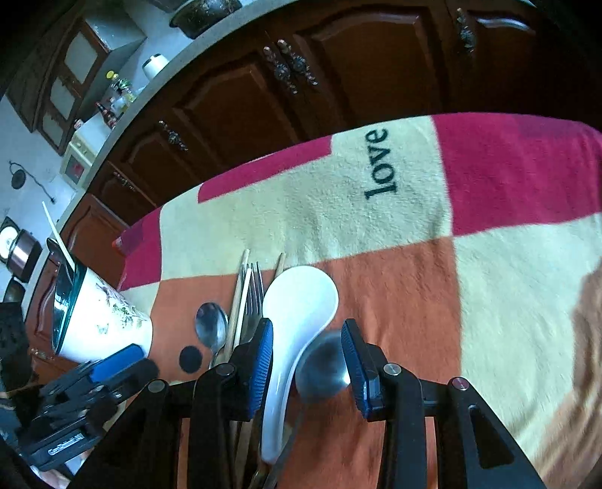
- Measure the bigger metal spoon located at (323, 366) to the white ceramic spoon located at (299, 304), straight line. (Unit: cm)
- 4.7 cm
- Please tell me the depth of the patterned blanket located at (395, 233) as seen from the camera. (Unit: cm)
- 15.1 cm
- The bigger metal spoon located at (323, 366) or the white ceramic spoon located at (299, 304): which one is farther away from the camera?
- the white ceramic spoon
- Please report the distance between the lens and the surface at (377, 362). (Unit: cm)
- 8.2 cm
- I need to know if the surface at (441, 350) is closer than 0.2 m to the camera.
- yes
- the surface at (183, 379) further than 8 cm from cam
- yes
